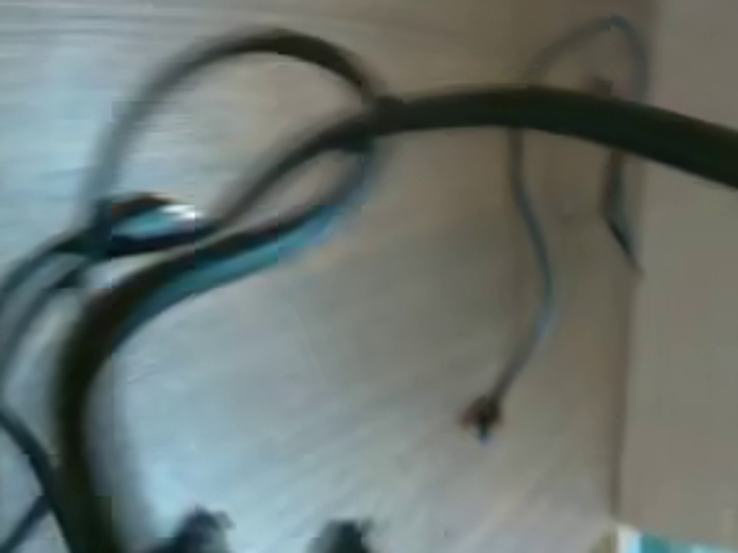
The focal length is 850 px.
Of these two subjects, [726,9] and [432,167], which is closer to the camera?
[432,167]

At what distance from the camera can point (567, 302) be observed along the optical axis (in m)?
0.696

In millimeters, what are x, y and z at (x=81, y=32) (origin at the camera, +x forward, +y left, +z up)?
(253, 90, 76)

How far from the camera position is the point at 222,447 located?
342 millimetres

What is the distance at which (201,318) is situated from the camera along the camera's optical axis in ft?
1.046

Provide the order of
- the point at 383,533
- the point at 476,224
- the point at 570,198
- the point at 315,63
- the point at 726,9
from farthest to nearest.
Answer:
1. the point at 726,9
2. the point at 570,198
3. the point at 476,224
4. the point at 383,533
5. the point at 315,63

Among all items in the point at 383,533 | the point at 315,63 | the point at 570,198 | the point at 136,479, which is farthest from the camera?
the point at 570,198

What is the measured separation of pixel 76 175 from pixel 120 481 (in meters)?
0.111

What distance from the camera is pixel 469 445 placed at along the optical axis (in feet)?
1.846

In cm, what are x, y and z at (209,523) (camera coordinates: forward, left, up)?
(34.2, 6.6, -10.1)

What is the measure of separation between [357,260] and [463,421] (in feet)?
0.595

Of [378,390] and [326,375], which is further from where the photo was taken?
[378,390]

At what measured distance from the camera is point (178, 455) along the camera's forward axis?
1.050 ft

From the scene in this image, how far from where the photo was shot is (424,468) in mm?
512

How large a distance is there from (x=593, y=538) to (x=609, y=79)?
1.490ft

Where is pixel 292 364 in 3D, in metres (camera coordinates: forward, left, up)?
(0.376, 0.035, -0.039)

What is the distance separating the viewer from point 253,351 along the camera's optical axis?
1.154 ft

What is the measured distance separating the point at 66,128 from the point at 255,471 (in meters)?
0.177

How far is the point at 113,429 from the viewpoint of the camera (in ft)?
0.945

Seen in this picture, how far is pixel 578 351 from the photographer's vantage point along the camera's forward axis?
29.16 inches

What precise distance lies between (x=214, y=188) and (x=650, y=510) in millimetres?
753

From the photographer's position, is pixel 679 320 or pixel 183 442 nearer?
pixel 183 442

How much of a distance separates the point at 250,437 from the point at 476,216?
22.9cm
